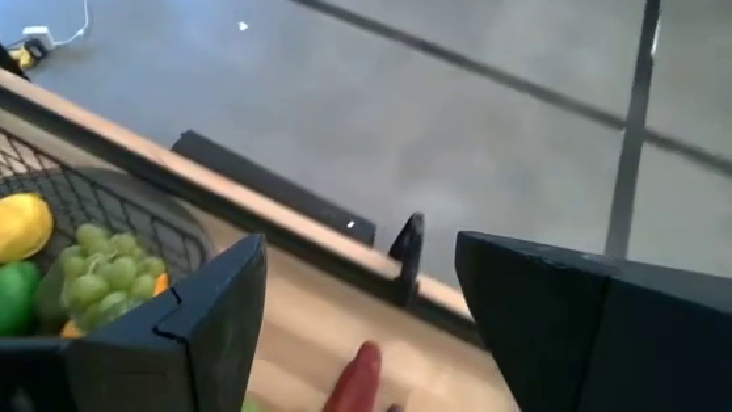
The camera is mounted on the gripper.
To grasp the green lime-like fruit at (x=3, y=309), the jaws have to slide left.
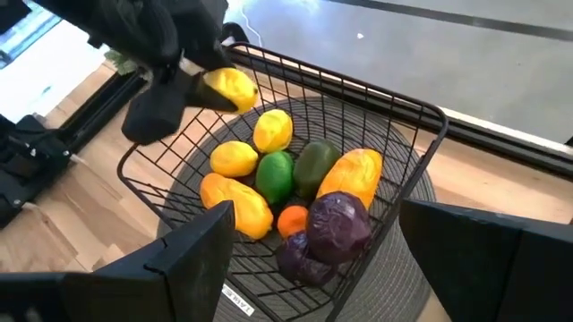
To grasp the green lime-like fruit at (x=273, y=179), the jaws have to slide left.
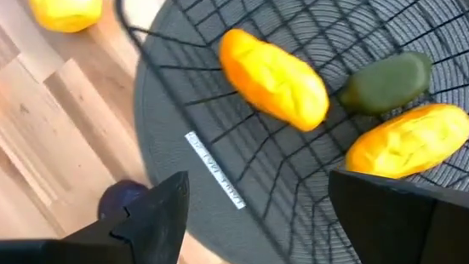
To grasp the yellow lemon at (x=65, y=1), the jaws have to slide left.
